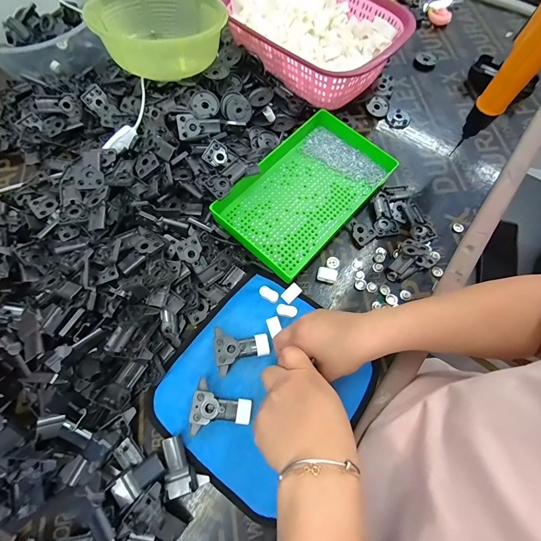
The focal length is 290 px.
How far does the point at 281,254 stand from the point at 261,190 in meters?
0.105

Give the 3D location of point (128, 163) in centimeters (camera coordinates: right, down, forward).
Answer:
(-19.3, -14.6, 40.0)

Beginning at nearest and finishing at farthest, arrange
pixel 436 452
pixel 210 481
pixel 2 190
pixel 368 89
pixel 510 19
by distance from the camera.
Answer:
pixel 436 452 → pixel 210 481 → pixel 2 190 → pixel 368 89 → pixel 510 19

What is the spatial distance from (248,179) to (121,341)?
0.840 feet

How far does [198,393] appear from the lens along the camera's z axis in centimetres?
32.7

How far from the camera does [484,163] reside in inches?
18.60

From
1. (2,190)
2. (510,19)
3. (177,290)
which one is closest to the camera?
(177,290)

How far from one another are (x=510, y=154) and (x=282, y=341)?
1.581ft

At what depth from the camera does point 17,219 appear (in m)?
0.383

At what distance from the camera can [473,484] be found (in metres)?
0.190

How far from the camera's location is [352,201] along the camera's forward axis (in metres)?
0.435

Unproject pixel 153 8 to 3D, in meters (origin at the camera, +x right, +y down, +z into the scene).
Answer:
(-0.186, -0.418, 0.468)

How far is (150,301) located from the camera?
356mm

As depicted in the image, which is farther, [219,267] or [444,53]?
[444,53]

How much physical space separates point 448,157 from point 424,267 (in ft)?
0.682

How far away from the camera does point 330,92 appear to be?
0.469 m

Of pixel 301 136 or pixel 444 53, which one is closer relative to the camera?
pixel 301 136

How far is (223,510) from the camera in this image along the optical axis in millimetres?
309

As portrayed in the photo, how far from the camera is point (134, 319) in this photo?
35.8 cm

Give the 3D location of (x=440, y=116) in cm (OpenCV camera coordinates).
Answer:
(29.7, -27.0, 51.4)

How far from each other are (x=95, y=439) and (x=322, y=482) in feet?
0.799

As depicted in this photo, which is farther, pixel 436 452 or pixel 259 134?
pixel 259 134

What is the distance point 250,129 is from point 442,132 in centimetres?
32.3
